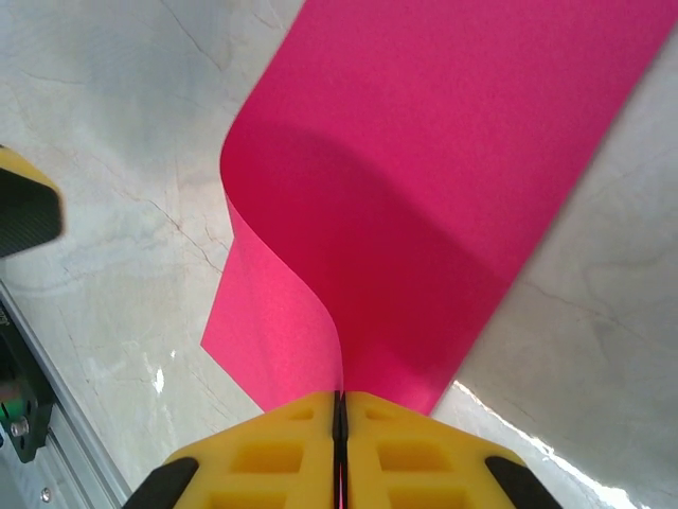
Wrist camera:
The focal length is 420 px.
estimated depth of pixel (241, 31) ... 5.8 inches.
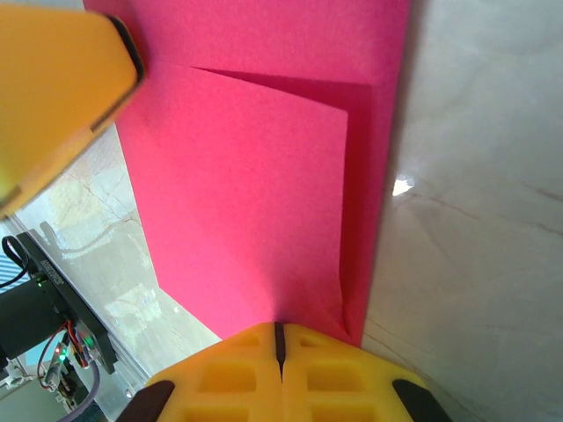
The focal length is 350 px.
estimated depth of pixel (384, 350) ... 2.8 inches.
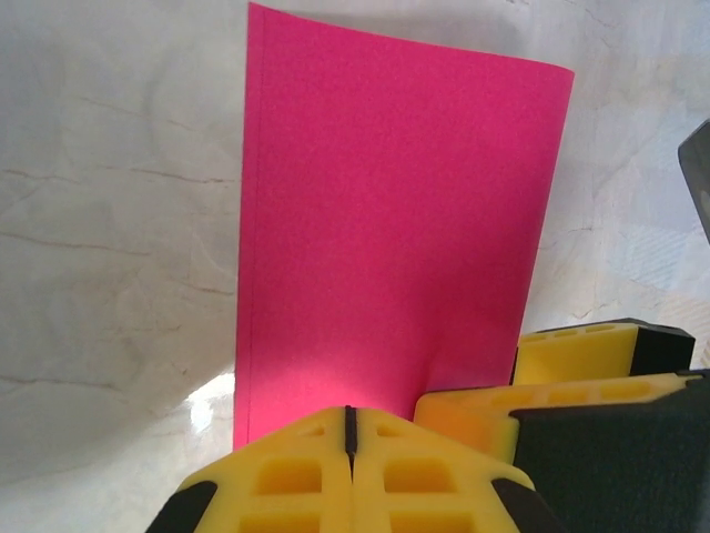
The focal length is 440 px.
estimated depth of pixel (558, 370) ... 6.1 inches.
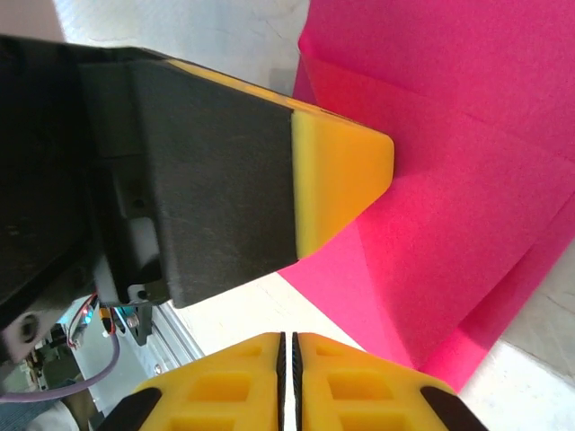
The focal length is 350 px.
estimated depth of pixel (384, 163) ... 3.9 inches.
